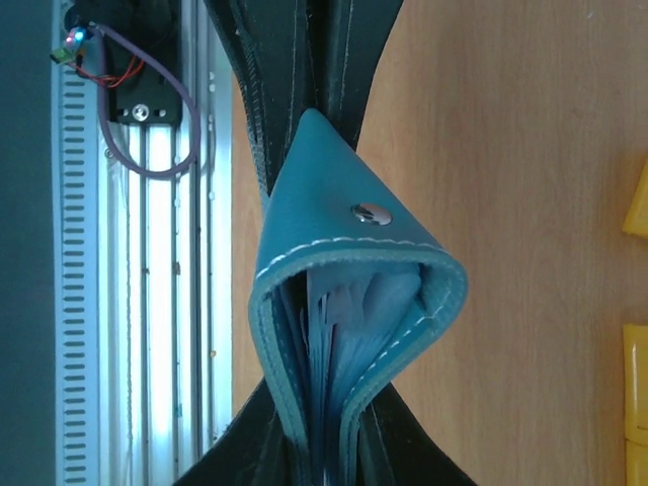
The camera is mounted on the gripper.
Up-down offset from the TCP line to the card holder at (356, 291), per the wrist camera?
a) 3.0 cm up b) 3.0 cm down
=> a
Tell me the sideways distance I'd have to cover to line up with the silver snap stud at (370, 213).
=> 0.8 cm to the right
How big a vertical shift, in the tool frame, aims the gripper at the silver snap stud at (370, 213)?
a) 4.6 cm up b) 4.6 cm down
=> a
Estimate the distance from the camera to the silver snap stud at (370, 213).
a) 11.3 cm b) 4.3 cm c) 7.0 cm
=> c
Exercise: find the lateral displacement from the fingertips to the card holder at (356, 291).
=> 0.6 cm to the right
